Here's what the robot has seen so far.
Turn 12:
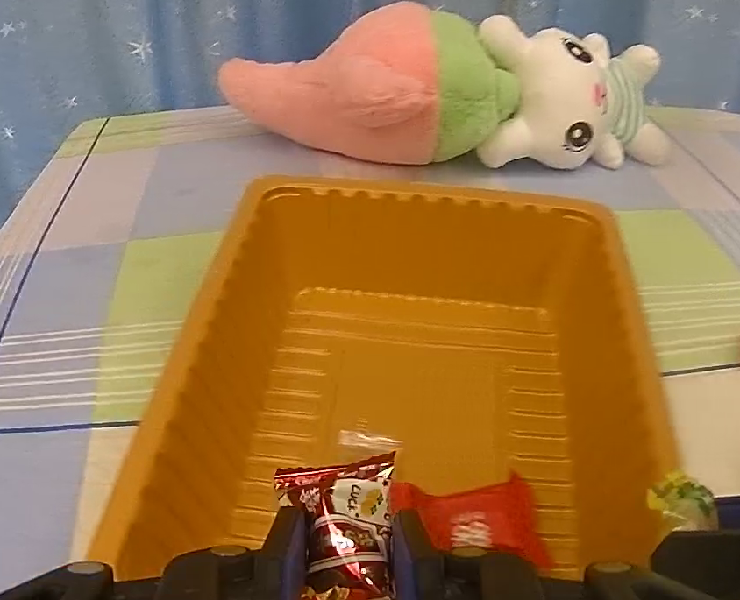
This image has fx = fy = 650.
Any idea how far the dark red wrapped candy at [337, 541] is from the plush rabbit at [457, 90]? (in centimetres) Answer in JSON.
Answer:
{"value_cm": 39.4}
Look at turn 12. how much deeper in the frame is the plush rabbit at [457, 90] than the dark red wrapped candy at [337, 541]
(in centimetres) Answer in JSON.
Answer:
{"value_cm": 32.4}
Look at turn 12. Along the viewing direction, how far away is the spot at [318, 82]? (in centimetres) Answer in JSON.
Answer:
{"value_cm": 49.4}
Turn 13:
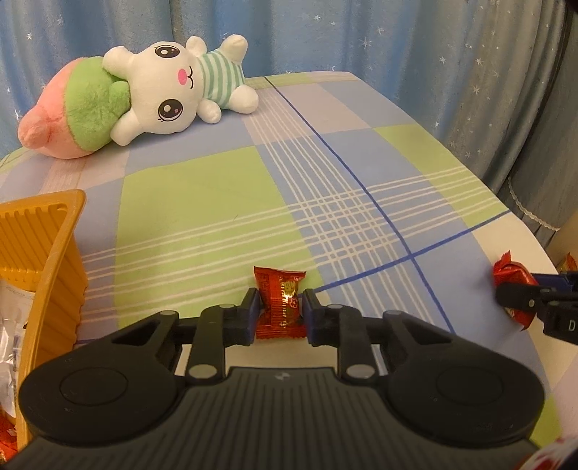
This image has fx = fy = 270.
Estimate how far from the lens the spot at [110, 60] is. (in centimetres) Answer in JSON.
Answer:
{"value_cm": 22.0}
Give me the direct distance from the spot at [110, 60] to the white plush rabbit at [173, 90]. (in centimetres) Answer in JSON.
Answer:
{"value_cm": 9.8}
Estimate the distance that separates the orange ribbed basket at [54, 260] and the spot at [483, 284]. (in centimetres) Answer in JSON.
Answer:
{"value_cm": 29.2}
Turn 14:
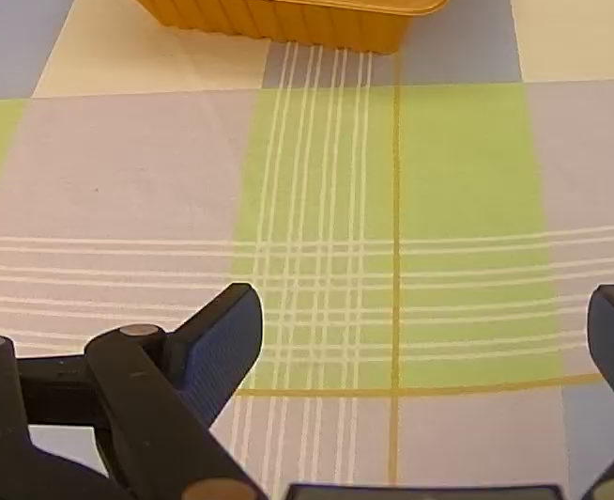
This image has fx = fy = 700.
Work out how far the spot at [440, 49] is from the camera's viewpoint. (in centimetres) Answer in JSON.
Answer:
{"value_cm": 38.5}
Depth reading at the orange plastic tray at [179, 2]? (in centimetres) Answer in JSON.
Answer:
{"value_cm": 37.9}
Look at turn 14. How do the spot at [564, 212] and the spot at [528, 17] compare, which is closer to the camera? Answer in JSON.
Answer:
{"value": "spot at [564, 212]"}
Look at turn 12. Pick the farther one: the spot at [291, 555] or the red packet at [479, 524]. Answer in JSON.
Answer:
{"value": "red packet at [479, 524]"}
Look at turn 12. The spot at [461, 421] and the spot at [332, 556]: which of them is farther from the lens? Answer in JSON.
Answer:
{"value": "spot at [461, 421]"}
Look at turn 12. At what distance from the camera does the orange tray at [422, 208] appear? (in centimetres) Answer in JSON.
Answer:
{"value_cm": 36.9}
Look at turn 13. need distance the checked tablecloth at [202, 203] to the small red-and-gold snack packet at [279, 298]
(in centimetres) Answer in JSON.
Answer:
{"value_cm": 11.8}
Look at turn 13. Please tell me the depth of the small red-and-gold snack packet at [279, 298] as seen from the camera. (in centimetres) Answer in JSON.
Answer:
{"value_cm": 14.5}
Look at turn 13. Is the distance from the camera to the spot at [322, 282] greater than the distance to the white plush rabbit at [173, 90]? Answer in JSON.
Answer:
{"value": false}
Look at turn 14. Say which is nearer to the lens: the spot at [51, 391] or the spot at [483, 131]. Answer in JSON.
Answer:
{"value": "spot at [51, 391]"}
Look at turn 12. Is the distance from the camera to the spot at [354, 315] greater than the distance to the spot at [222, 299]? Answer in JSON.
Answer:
{"value": true}
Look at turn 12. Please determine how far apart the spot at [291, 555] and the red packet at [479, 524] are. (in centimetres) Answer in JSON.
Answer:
{"value_cm": 14.9}
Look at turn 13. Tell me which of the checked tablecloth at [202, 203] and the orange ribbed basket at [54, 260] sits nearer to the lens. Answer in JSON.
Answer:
{"value": "orange ribbed basket"}
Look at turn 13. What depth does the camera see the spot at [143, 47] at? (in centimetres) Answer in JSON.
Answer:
{"value_cm": 33.5}
